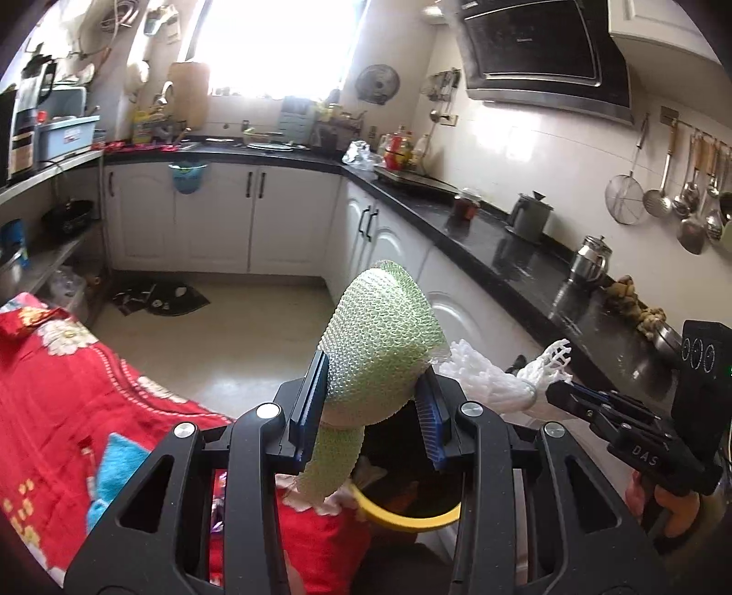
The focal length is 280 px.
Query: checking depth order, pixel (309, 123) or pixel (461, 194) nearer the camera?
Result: Pixel (461, 194)
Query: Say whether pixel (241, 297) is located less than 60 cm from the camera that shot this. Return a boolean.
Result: False
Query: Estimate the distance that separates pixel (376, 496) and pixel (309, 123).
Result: 188.2 cm
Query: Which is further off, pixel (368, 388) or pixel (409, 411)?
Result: Pixel (409, 411)
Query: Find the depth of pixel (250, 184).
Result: 119.0 cm
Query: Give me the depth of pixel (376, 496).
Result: 47.1 cm
